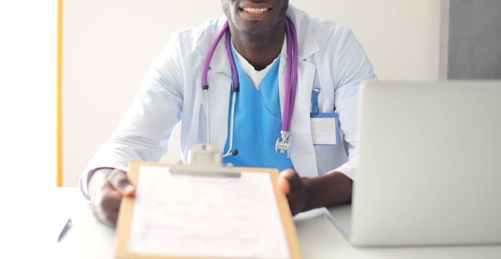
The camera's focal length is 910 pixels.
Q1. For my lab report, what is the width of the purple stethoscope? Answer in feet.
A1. 0.7 ft

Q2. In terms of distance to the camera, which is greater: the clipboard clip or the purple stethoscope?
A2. The purple stethoscope

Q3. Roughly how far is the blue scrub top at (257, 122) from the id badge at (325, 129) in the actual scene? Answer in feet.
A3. 0.5 ft

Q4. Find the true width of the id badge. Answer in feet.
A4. 0.2 ft

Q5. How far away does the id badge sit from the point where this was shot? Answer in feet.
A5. 6.8 ft

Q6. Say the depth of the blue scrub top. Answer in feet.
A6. 7.0 ft

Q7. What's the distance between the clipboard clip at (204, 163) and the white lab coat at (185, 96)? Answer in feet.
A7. 1.8 ft

